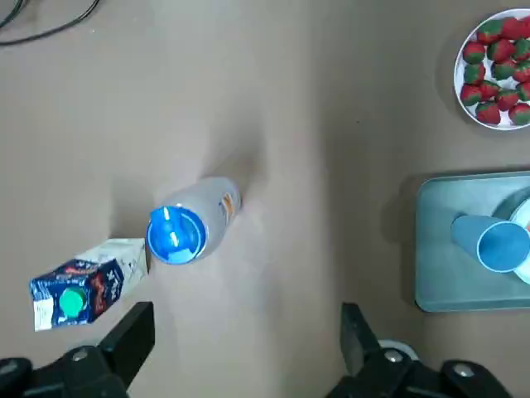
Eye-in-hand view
Depth-wise, along the approach, the blue milk carton at pixel (74, 293) lies in front of the fingers by 26.4 centimeters.
In the left-right direction, the blue milk carton at pixel (74, 293) is displaced from the claw by 25.8 centimeters left.
